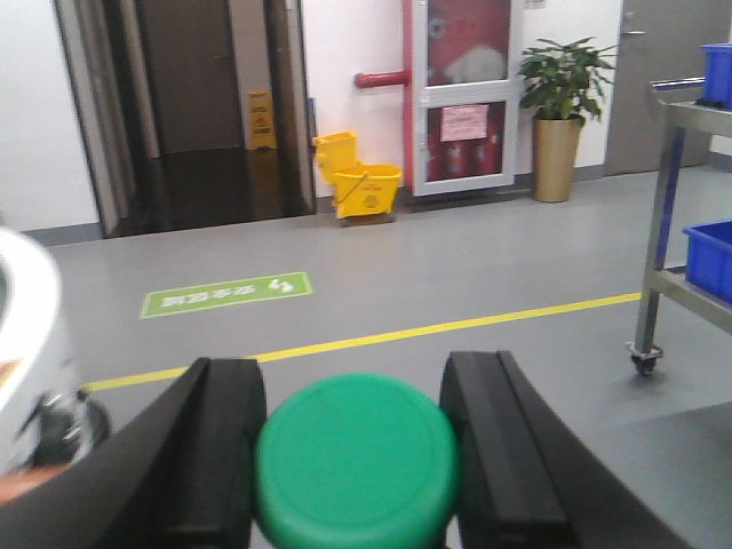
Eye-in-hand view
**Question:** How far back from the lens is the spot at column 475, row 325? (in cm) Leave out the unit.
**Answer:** 223.7

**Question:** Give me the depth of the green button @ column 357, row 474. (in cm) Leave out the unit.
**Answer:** 8.9

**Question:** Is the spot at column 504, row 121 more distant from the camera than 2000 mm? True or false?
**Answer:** true

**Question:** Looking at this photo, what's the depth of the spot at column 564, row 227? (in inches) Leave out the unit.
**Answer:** 128.4

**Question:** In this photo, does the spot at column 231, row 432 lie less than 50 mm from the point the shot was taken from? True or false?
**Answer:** false

